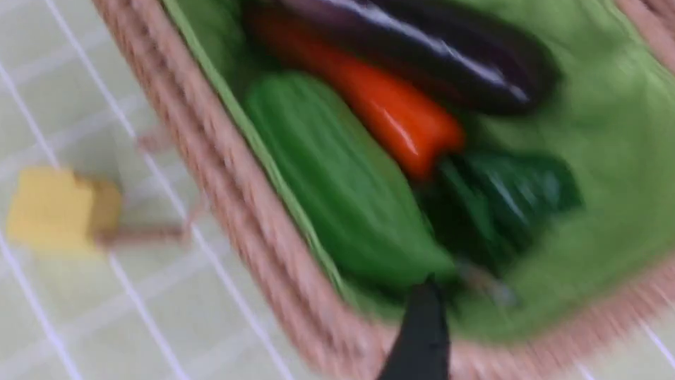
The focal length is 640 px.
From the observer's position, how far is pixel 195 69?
0.703ft

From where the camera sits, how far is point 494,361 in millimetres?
180

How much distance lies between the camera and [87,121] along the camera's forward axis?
1.122ft

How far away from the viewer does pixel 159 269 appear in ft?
1.04

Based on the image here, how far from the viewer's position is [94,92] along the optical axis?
347 mm

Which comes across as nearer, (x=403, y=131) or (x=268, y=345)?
(x=403, y=131)

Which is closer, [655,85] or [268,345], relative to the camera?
[655,85]

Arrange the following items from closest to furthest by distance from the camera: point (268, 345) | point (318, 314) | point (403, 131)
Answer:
point (318, 314) < point (403, 131) < point (268, 345)

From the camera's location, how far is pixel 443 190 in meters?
0.27

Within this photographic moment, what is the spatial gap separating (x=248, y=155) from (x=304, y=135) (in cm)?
4.6

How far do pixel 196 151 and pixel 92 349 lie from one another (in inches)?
5.70

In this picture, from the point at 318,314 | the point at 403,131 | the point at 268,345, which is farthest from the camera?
the point at 268,345

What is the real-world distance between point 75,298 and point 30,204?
0.05 meters

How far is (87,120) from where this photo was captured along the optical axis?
34.2 cm

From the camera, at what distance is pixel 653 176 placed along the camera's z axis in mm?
223

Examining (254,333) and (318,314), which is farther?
(254,333)

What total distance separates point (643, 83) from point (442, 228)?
9.5cm

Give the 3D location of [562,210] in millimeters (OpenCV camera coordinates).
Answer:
(90, 8, 254)

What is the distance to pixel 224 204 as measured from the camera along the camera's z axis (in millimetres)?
208

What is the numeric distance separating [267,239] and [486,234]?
0.327 ft

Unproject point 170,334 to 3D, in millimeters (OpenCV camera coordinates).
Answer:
(-78, 68, 309)

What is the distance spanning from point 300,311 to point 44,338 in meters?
0.17

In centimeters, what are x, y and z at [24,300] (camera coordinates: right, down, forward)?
(-14.7, 5.2, 31.3)
